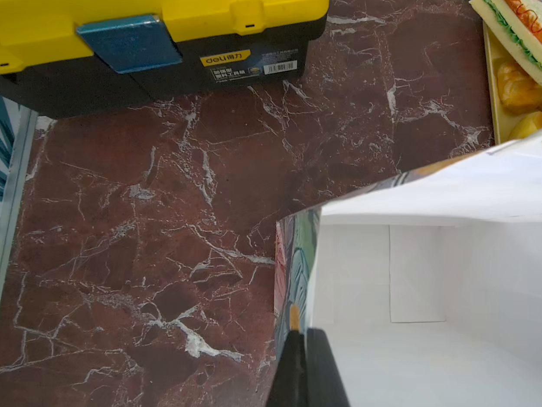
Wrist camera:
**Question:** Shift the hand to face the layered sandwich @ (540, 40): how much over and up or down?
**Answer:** right: 29.1 cm, then up: 6.5 cm

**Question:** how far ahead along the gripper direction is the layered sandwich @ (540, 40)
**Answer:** about 32.8 cm

